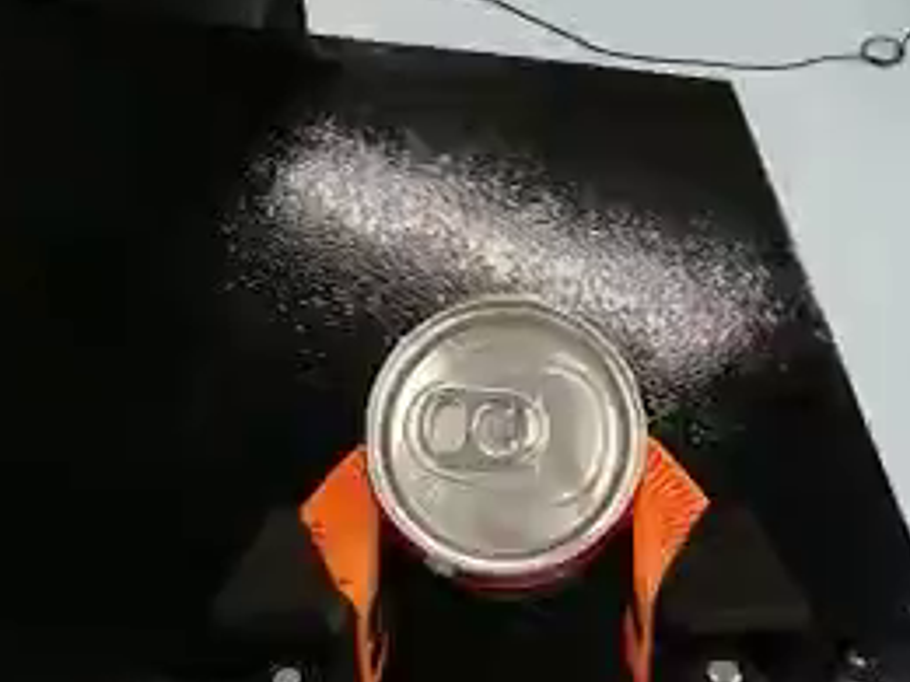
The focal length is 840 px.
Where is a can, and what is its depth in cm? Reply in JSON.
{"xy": [509, 435], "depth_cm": 17.7}
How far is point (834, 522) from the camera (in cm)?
33.2
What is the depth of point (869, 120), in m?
1.964
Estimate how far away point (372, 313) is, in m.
0.350
